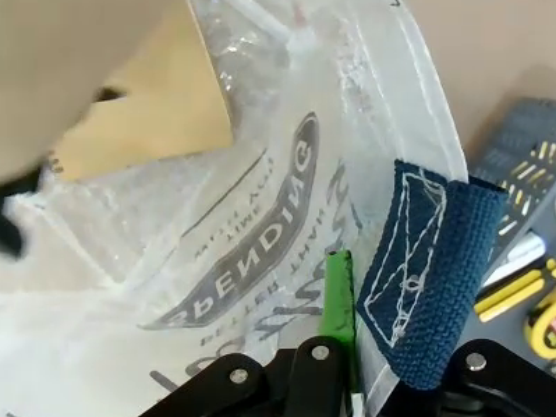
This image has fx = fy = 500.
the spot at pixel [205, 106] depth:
13 in
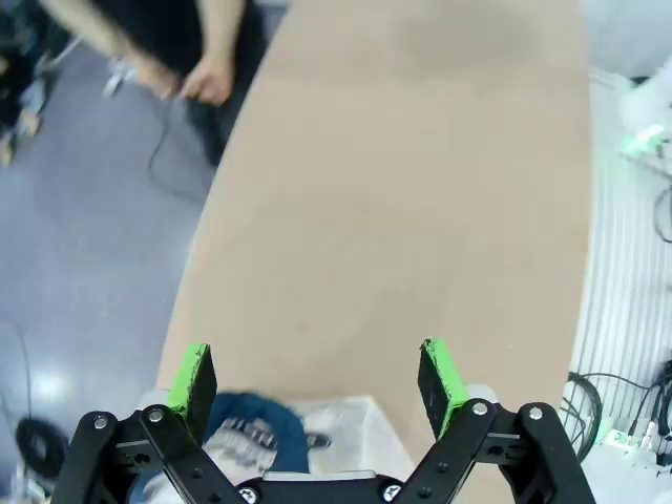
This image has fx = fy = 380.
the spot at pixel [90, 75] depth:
64 in
